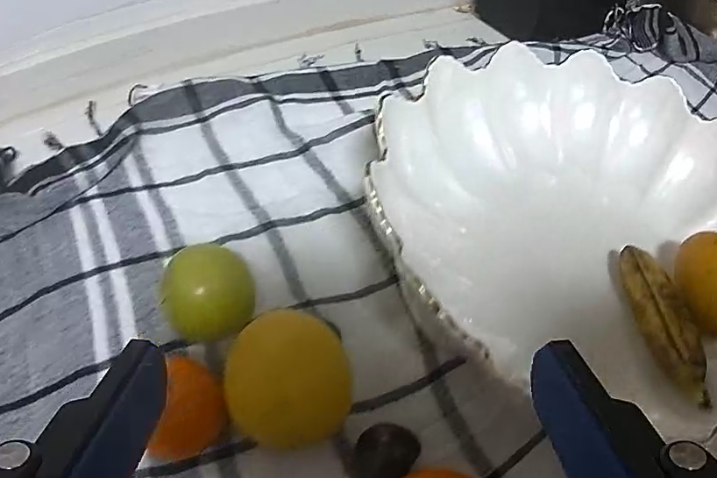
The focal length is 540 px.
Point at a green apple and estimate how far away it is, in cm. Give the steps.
Position in the image: (209, 289)
Endpoints: (203, 245), (210, 340)
Size in the image = sqrt((210 - 203)^2 + (340 - 245)^2) = 95 px
True size ≈ 4.5 cm
Depth = focal length * true size / size in the image = 540 * 4.5 / 95 = 25.6 cm
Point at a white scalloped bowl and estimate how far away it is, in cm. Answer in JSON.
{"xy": [531, 150], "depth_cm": 35.4}
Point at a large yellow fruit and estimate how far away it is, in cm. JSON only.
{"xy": [287, 376], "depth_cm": 20.3}
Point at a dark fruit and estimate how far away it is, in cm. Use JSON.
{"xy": [386, 452], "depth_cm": 20.9}
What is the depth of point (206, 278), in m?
0.240
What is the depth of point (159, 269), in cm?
29.3
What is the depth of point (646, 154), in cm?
34.7
